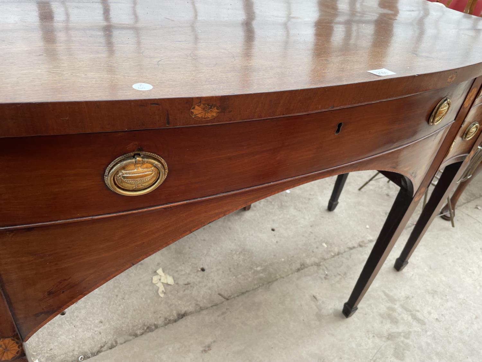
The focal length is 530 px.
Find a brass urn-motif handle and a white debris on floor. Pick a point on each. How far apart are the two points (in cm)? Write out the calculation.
Brass urn-motif handle: pixel (136, 173), depth ≈ 65.2 cm
White debris on floor: pixel (162, 280), depth ≈ 137.3 cm
Difference in the image plane ≈ 27.9 cm
Depth difference = 137.3 - 65.2 = 72.1 cm
Straight-line distance = √(difference in the image plane² + depth difference²) = √(27.9² + 72.1²) = 77.3 cm
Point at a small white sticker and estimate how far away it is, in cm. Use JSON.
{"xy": [381, 72], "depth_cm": 76.2}
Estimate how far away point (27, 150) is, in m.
0.595
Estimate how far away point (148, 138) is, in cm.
64.1
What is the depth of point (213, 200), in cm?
75.2
